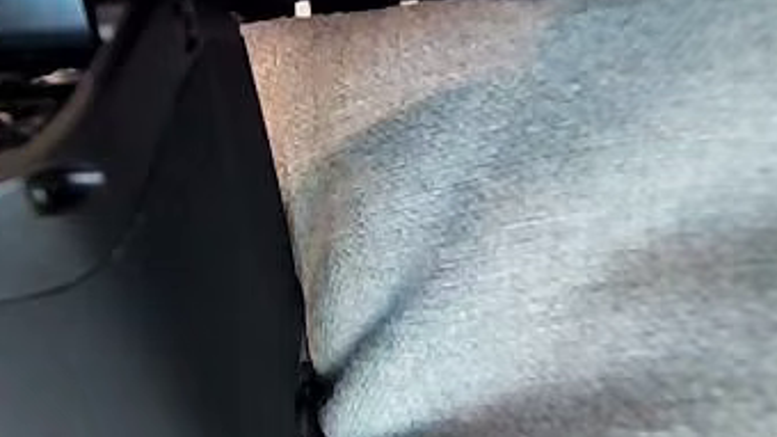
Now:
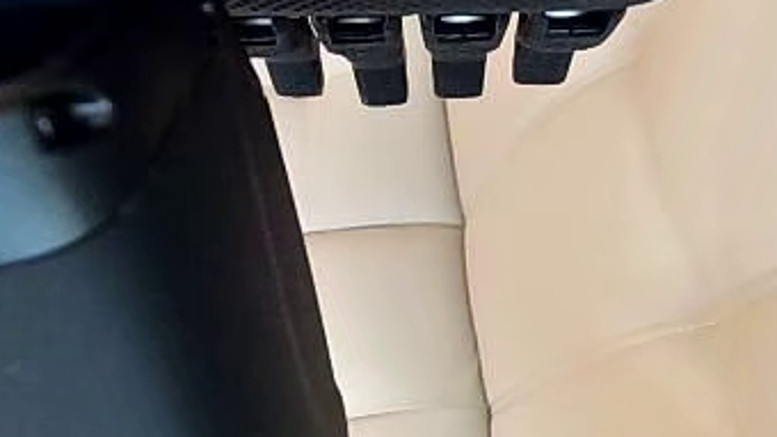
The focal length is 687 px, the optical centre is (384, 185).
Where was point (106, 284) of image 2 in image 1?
on the gripper
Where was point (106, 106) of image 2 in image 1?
on the gripper
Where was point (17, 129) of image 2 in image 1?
on the gripper
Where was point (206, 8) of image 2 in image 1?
on the gripper
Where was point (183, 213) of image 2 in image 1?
on the gripper
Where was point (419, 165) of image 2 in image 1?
out of view
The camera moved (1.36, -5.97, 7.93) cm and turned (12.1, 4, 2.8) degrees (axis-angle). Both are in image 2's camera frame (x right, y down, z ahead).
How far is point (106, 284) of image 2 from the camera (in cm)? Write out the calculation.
Match in image 1: it moves with the camera, so can't triangulate
Estimated depth ~ 5.0 cm
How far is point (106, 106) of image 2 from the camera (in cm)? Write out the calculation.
Match in image 1: it moves with the camera, so can't triangulate
Estimated depth ~ 4.8 cm
